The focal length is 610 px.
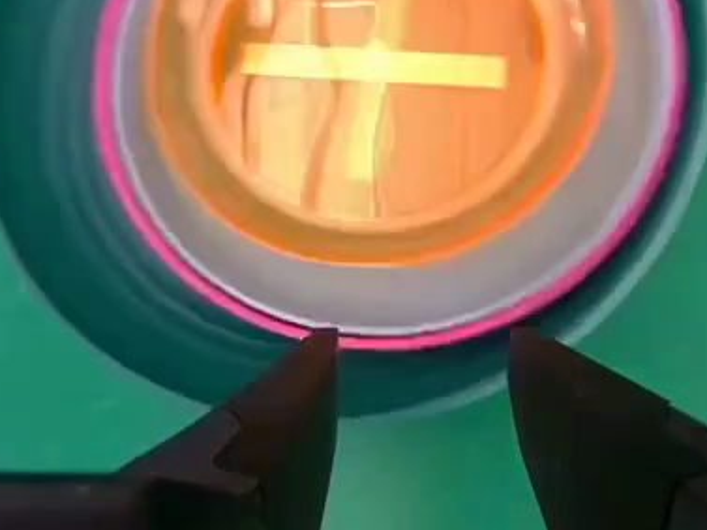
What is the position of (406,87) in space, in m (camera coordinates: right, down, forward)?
(0.018, -0.060, 0.204)

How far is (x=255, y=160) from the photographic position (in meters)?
0.20

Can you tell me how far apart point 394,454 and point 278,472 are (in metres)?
0.16

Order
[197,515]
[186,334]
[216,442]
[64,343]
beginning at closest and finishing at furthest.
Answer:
[197,515], [216,442], [186,334], [64,343]

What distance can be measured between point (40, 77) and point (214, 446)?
7.53 inches

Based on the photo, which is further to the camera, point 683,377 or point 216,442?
point 683,377

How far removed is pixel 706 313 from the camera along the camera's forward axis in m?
0.21

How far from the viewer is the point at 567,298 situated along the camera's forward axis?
0.17 m

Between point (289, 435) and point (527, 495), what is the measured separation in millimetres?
164

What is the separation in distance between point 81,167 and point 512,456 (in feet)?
0.58

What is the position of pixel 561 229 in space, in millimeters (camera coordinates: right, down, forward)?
(62, -11, 179)

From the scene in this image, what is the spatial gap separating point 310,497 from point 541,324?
0.11 metres

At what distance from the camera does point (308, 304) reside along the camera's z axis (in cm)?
18.5

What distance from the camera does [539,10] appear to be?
0.20m

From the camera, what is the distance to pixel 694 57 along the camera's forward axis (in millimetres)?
183

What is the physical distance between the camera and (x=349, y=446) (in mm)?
219

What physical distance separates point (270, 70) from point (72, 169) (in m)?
0.08

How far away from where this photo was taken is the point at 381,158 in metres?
0.20

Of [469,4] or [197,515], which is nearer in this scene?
[197,515]

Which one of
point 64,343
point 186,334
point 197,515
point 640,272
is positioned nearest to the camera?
point 197,515

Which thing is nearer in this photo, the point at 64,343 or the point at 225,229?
the point at 225,229

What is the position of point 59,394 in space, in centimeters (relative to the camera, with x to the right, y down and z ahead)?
(-11.6, 5.1, 24.3)

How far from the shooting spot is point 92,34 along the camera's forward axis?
0.694ft
